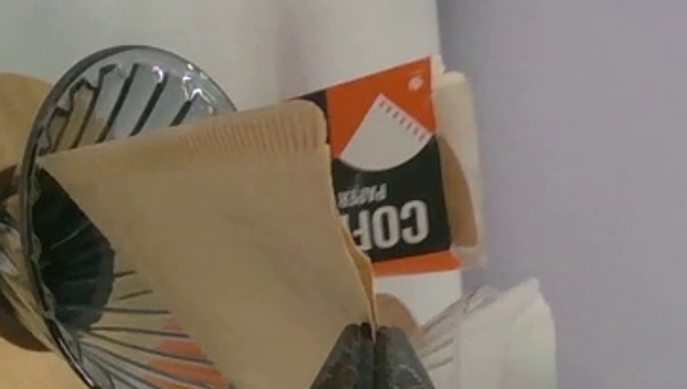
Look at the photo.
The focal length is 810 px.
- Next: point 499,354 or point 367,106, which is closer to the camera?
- Point 499,354, by the look of it.
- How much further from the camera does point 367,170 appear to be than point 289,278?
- Point 367,170 is farther by 403 mm.
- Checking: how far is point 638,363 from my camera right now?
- Estimated at 828 mm.
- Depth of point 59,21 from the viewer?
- Maybe 436 mm.
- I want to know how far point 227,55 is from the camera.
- Its depth is about 564 mm.
